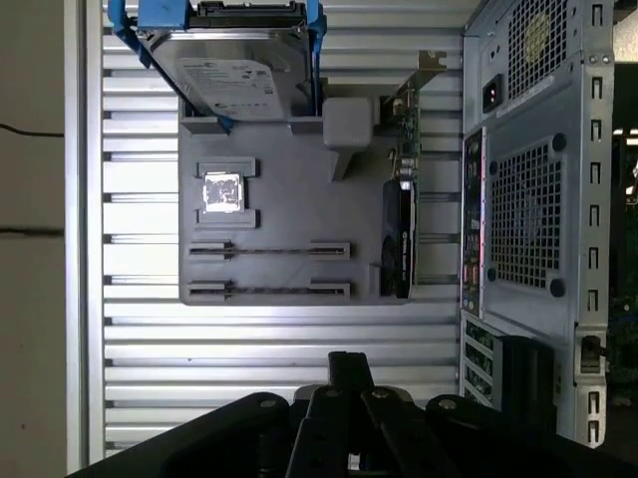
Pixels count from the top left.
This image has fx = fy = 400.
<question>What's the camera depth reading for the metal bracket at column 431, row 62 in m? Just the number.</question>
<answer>0.247</answer>
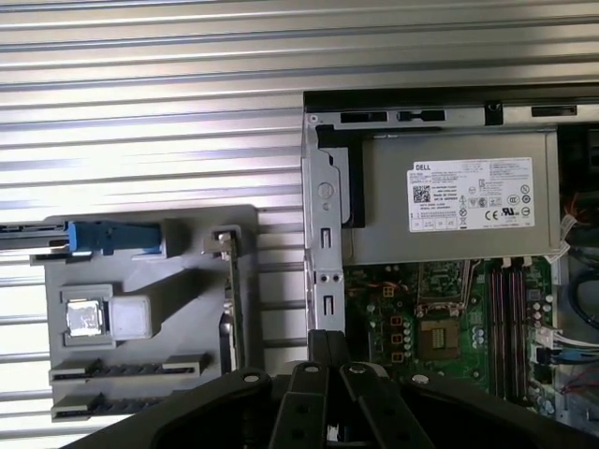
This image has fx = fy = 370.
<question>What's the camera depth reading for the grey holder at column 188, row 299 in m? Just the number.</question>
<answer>0.348</answer>
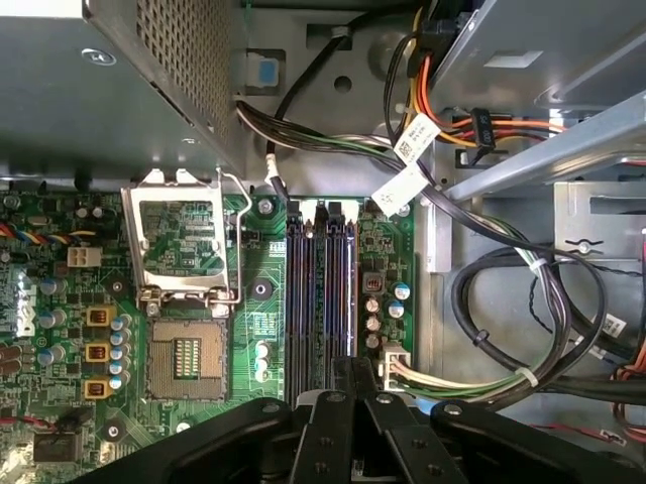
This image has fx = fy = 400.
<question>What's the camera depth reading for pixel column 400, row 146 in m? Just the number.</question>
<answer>0.176</answer>
